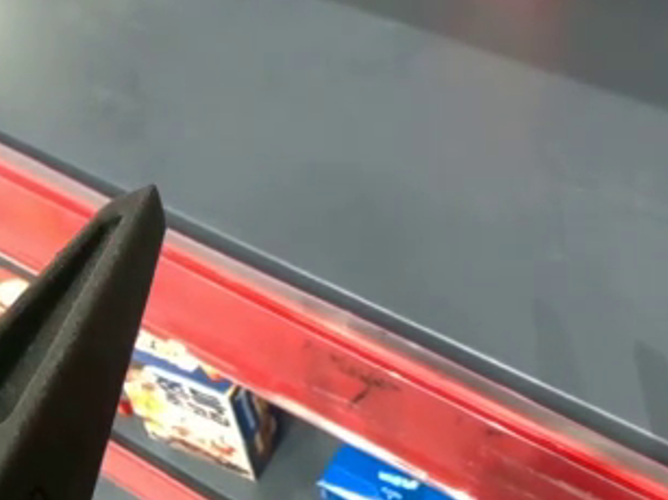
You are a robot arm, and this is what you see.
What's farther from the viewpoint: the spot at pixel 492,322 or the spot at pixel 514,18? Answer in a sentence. The spot at pixel 514,18 is the farther one.
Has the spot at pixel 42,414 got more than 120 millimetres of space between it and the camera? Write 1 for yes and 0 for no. 0
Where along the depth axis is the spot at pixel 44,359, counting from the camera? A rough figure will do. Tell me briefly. 86 millimetres from the camera.
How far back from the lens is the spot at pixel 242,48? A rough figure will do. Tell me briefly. 318 millimetres.
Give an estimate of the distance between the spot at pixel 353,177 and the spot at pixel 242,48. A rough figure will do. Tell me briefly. Roughly 90 millimetres in a straight line.
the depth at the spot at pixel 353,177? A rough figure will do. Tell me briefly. About 273 millimetres from the camera.
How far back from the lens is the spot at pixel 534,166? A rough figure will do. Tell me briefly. 274 millimetres.
